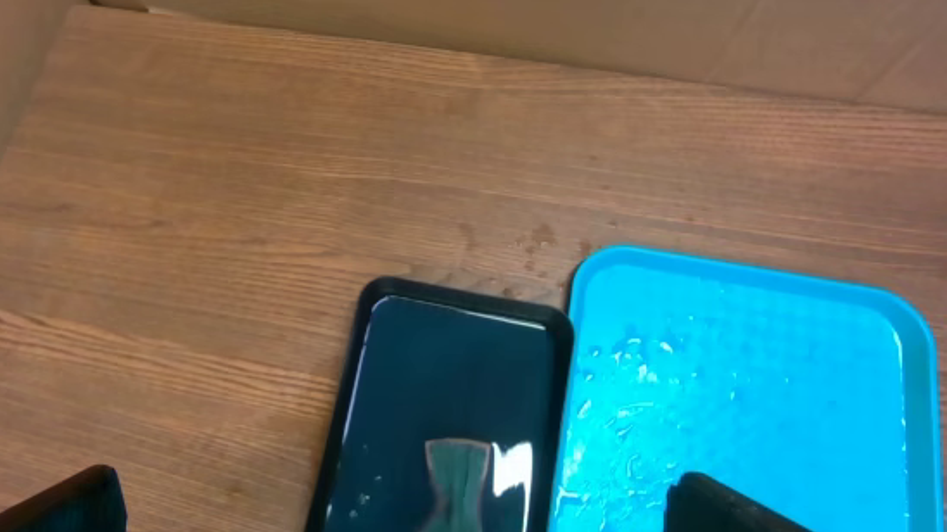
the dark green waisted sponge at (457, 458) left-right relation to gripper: Right
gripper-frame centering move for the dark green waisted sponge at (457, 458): Right 49 millimeters / down 249 millimeters
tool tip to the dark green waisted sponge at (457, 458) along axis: 285 millimeters
